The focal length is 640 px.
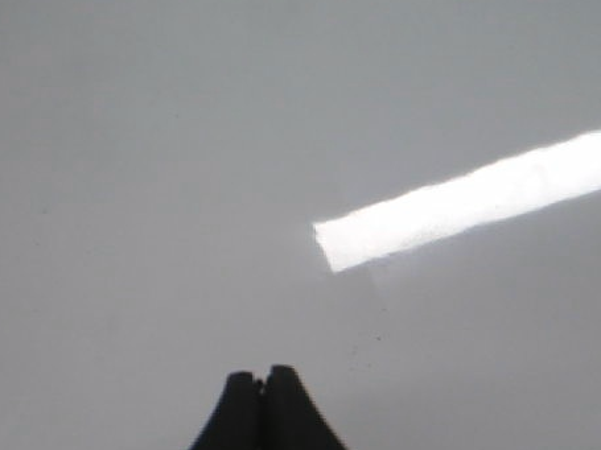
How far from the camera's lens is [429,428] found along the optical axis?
8.94 inches

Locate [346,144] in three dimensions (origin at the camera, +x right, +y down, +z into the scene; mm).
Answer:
(19, -34, 275)

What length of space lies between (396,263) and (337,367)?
0.150 feet

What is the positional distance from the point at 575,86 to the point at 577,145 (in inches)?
0.99

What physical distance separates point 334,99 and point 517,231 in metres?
0.095

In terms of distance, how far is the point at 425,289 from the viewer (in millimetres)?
243

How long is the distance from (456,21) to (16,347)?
0.239m

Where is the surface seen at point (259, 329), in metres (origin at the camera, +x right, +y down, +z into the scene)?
(-0.016, 0.041, 0.254)

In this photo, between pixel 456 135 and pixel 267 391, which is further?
pixel 456 135

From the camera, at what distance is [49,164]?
0.320 meters

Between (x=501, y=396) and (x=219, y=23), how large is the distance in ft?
0.708

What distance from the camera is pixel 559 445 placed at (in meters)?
0.220

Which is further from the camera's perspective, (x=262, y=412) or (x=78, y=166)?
(x=78, y=166)

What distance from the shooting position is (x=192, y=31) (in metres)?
0.326

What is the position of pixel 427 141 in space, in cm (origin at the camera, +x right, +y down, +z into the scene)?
(5.1, -3.4, 26.6)

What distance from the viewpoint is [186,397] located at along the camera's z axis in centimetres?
25.3

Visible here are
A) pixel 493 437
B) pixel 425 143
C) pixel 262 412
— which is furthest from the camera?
pixel 425 143

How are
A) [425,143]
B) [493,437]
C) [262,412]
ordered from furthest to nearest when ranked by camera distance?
[425,143] > [493,437] > [262,412]

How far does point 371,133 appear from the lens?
0.274m

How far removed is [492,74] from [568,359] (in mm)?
117

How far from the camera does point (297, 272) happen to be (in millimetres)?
258

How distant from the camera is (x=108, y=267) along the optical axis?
28.4 cm

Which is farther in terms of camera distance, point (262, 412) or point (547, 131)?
point (547, 131)
